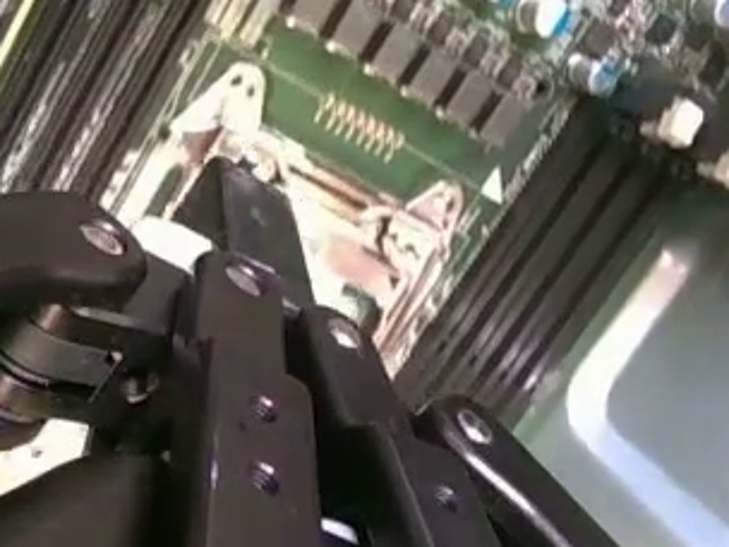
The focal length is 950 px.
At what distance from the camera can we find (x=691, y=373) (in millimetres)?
240

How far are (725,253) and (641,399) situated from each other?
1.60 inches

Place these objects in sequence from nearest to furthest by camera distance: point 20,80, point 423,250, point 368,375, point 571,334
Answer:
point 368,375, point 20,80, point 423,250, point 571,334

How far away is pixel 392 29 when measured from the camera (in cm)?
19.3

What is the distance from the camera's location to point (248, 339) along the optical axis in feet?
0.337

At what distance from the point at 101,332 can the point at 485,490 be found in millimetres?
48

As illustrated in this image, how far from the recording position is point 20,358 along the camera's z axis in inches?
3.87

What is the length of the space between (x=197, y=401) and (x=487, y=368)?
162mm

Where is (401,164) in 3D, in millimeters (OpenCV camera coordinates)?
(8, -24, 213)

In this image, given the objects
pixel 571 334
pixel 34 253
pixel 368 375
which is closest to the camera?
pixel 34 253

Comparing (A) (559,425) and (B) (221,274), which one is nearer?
(B) (221,274)

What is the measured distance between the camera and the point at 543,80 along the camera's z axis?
218mm

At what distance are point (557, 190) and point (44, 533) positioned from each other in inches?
6.90

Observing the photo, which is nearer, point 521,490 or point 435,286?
point 521,490

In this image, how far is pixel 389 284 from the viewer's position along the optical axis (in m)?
0.217

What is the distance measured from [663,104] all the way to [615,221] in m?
0.033

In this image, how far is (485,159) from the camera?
22.1cm

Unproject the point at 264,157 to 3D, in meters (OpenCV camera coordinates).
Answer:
(-0.021, -0.024, 0.197)

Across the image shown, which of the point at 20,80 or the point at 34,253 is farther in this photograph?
the point at 20,80

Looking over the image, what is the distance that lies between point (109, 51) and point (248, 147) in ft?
0.115

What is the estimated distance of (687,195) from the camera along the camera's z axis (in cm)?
24.3

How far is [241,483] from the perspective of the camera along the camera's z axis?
3.13 inches

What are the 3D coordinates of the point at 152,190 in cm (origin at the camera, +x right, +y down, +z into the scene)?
(-4.4, -1.7, 19.1)
